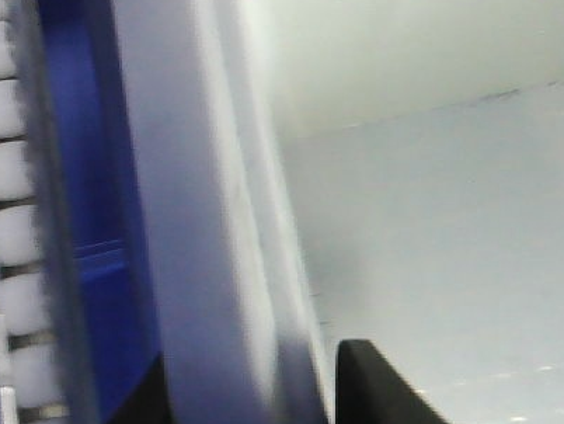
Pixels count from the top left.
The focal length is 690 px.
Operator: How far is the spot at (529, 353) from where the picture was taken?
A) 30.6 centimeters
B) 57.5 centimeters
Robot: A
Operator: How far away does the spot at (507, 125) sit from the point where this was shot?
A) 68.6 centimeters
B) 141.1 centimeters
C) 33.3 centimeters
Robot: C
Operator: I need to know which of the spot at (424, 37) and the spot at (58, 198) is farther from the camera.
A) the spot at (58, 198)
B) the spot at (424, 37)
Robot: A
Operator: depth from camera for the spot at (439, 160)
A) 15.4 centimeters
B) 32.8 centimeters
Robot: B
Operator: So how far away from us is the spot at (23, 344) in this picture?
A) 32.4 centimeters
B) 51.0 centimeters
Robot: A
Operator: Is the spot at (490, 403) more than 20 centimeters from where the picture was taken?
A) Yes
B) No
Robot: A
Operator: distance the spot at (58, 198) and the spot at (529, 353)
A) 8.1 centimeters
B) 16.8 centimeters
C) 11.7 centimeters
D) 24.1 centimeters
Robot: D
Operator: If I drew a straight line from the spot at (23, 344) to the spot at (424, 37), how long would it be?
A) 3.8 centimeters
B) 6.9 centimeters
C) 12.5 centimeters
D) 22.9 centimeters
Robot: D
